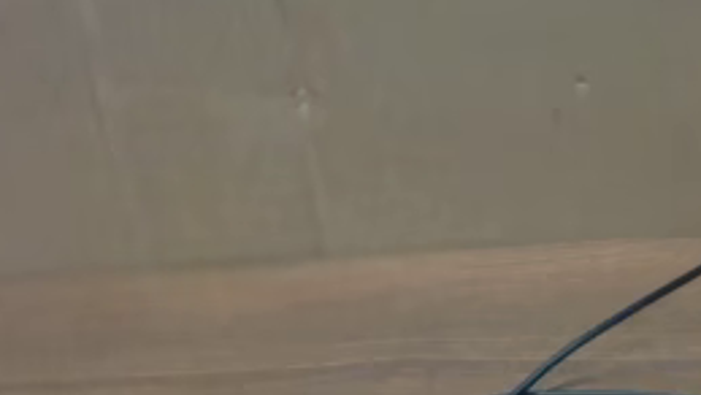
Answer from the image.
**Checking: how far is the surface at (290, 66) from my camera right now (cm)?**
The surface at (290, 66) sits about 61.7 centimeters away.

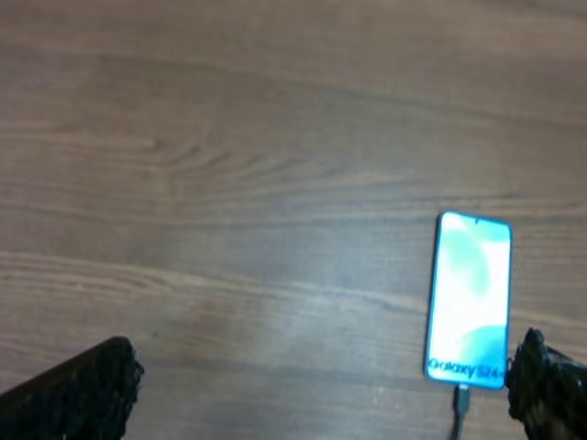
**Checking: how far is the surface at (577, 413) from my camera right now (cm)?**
The surface at (577, 413) sits about 7.0 centimeters away.

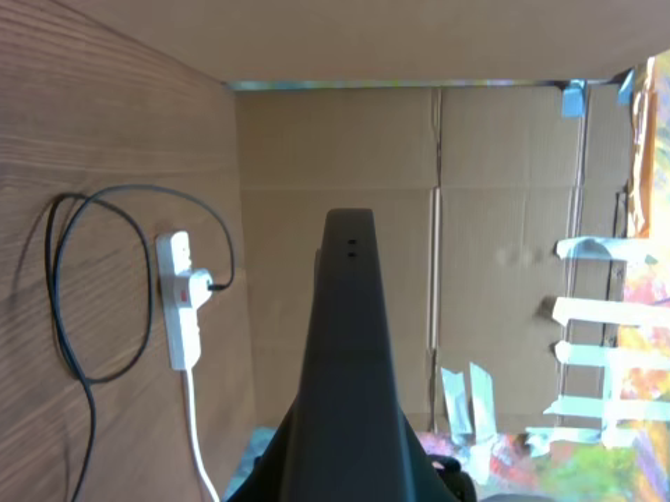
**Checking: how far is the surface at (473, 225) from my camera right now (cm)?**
The surface at (473, 225) sits about 99.2 centimeters away.

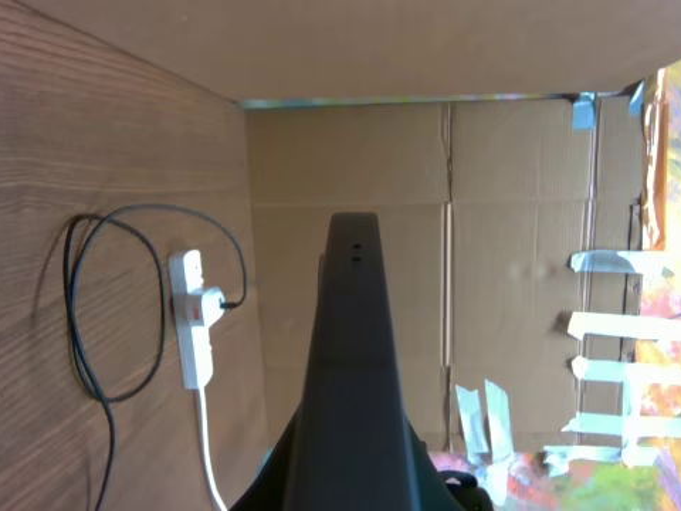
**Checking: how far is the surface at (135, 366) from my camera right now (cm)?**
The surface at (135, 366) sits about 56.7 centimeters away.

